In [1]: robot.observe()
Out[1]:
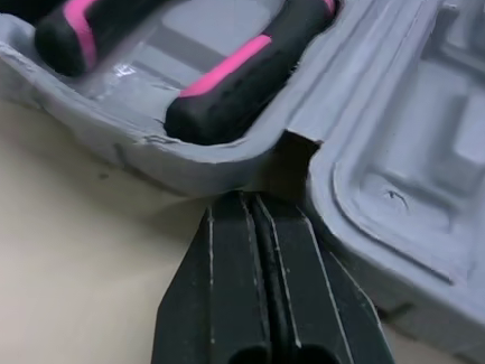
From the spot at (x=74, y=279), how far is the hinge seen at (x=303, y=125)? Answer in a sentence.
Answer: The real-world distance between the spot at (x=74, y=279) and the hinge seen at (x=303, y=125) is approximately 5.4 cm.
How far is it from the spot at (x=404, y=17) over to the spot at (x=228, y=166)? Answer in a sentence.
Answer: Between the spot at (x=404, y=17) and the spot at (x=228, y=166), the distance is 6.5 cm.
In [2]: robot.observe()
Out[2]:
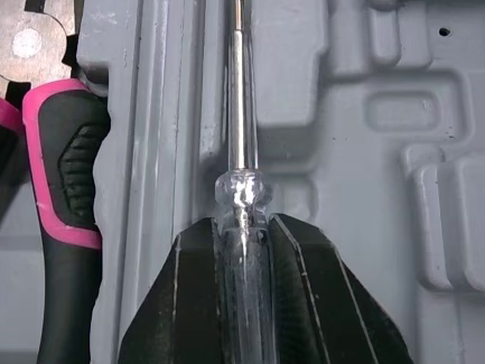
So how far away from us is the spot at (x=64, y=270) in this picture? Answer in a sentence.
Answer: Along the camera's viewing axis, the spot at (x=64, y=270) is 10.3 cm out.
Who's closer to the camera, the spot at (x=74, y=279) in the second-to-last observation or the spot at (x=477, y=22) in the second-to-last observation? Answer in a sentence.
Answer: Between the spot at (x=74, y=279) in the second-to-last observation and the spot at (x=477, y=22) in the second-to-last observation, the one that comes first in depth is the spot at (x=74, y=279) in the second-to-last observation.
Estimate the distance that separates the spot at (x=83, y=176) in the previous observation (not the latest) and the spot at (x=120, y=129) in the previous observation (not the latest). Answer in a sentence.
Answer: The spot at (x=83, y=176) in the previous observation (not the latest) and the spot at (x=120, y=129) in the previous observation (not the latest) sit about 2.1 cm from each other.
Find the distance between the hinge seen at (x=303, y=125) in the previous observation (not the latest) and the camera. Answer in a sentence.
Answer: Seen from the camera, the hinge seen at (x=303, y=125) in the previous observation (not the latest) lies at a depth of 8.5 cm.
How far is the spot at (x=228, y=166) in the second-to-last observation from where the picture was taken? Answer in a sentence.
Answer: The spot at (x=228, y=166) in the second-to-last observation lies at roughly 7.9 cm from the camera.
